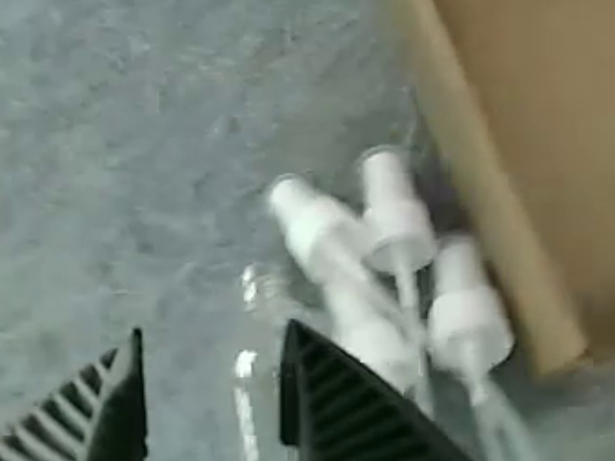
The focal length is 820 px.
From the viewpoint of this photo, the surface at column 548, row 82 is 30.7 centimeters away.
